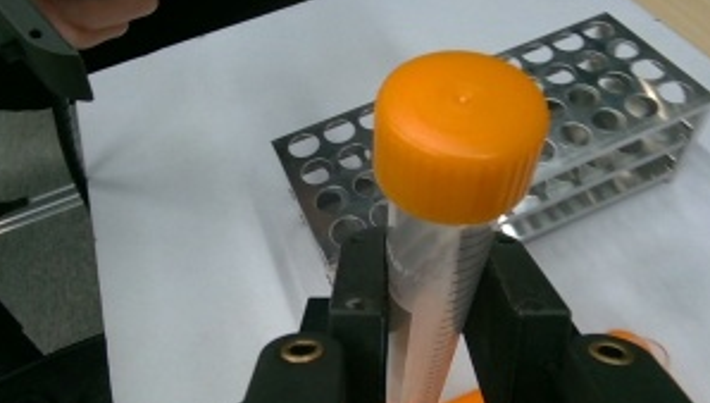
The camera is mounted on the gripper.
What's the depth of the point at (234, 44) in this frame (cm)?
Approx. 51.4 centimeters.
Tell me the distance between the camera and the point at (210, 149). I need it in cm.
Approx. 43.2 centimeters.
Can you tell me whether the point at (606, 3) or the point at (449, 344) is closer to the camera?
The point at (449, 344).
